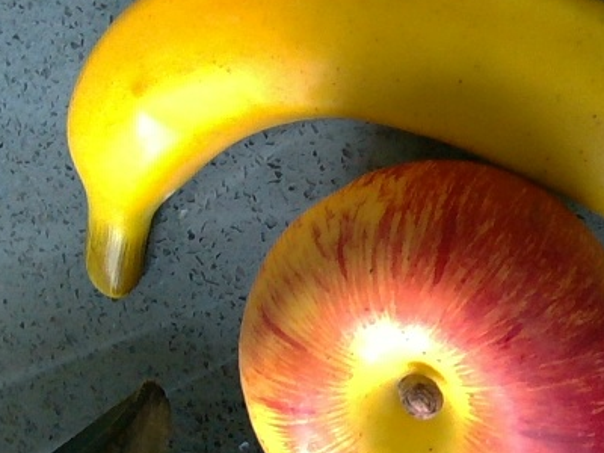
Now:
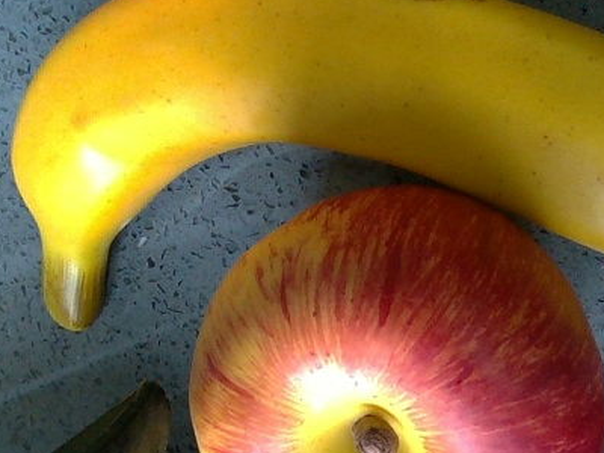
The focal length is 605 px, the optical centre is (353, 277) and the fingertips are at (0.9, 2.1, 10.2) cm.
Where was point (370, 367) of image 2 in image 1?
[422, 323]
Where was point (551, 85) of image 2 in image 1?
[603, 66]
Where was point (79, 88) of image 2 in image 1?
[141, 56]
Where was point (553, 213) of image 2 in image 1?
[597, 193]
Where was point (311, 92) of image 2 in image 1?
[369, 67]
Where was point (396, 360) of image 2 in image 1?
[448, 316]
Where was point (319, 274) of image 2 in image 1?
[376, 233]
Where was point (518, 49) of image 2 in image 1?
[573, 31]
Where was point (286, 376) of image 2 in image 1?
[339, 330]
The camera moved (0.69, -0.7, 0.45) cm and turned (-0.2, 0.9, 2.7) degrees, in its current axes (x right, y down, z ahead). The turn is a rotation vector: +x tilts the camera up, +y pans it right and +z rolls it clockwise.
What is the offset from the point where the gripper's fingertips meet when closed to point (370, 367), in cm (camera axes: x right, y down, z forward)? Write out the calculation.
Match in image 1: (422, 323)
Lens distortion: small
Corrected for the turn = (422, 323) rotated by (0.2, -0.9, -2.7) degrees = (414, 318)
Shift in y = 318 - 367 = -49 px
Pixels from centre = 318 - 277 = 41 px
Depth = (focal length * move down - pixels from centre * move ahead) / shift = (605 * (-0.7) - 41 * 0.45) / (-49) = (-423.5 - 18.45) / (-49) = -441.95 / (-49) = 9.0 cm
Right of the camera = (x - centre x) * depth / focal length = (370 - 353) * 9.0 / 605 = 0.3 cm
Down from the camera = (y - centre y) * depth / focal length = (367 - 277) * 9.0 / 605 = 1.3 cm
From the fingertips = (right, down, depth) - fingertips = (0.3, 1.3, 9.0) - (0.9, 2.1, 10.2) = (-0.6, -0.8, -1.2) cm
Is that point where the fingertips would close? maybe
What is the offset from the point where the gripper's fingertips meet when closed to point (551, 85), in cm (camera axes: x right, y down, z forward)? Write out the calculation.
Match in image 1: (603, 66)
Lens distortion: small
Corrected for the turn = (603, 66) rotated by (0.2, -0.9, -2.7) degrees = (582, 54)
Shift in x = 582 - 551 = 31 px
Pixels from centre = 582 - 353 = 229 px
Depth = (focal length * move right - pixels from centre * move ahead) / shift = (605 * 0.69 - 229 * 0.45) / 31 = (417.45 - 103.05) / 31 = 314.4 / 31 = 10.1 cm
Right of the camera = (x - centre x) * depth / focal length = (551 - 353) * 10.1 / 605 = 3.3 cm
Down from the camera = (y - centre y) * depth / focal length = (85 - 277) * 10.1 / 605 = -3.2 cm
From the fingertips = (right, down, depth) - fingertips = (3.3, -3.2, 10.1) - (0.9, 2.1, 10.2) = (2.4, -5.3, -0.1) cm
Is that point where the fingertips would close? no
